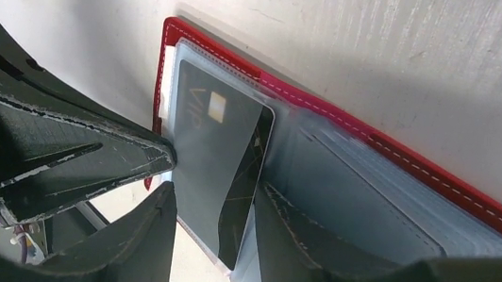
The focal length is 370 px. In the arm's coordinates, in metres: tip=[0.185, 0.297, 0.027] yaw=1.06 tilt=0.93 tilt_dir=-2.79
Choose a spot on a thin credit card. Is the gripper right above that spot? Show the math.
Thin credit card: pixel (223, 126)
Where the gripper would land: (240, 179)
Error right in the picture ~ -0.010 m
Error up in the picture ~ 0.022 m
Picture right, in the arm's axes = (cos(yaw), sin(yaw)) = (cos(1.06), sin(1.06)) = (0.489, 0.872)
Picture up, in the arm's axes = (-sin(yaw), cos(yaw)) = (-0.872, 0.489)
Move = error right * picture right + error up * picture up = -0.010 * (0.489, 0.872) + 0.022 * (-0.872, 0.489) = (-0.024, 0.002) m
Goal = tip + move = (0.185, 0.297) + (-0.024, 0.002) = (0.161, 0.299) m
Length of the move = sqrt((-0.024)**2 + 0.002**2) = 0.024 m
Lined up (within 0.02 m)? 0.024 >= 0.02, so no
